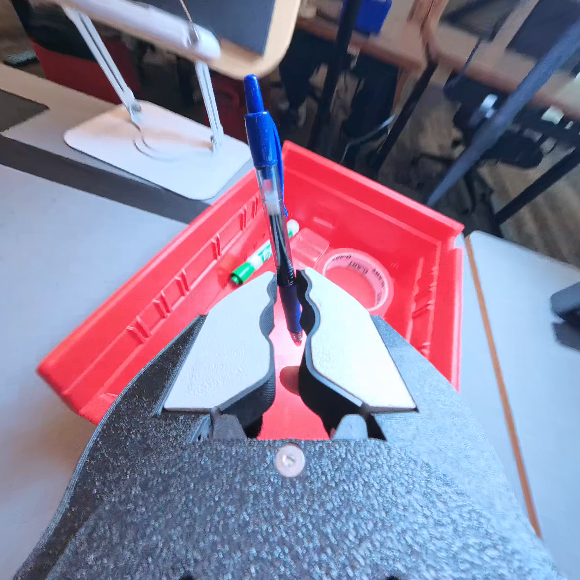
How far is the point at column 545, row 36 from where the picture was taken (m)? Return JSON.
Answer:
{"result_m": 1.374}
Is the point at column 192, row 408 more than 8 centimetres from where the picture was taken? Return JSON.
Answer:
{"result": false}
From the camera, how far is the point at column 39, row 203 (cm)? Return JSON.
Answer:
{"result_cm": 28.0}
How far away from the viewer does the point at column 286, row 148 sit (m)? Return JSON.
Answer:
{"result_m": 0.267}
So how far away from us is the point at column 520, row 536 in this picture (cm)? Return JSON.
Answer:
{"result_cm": 4.3}
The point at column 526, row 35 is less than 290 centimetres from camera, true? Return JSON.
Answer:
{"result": true}
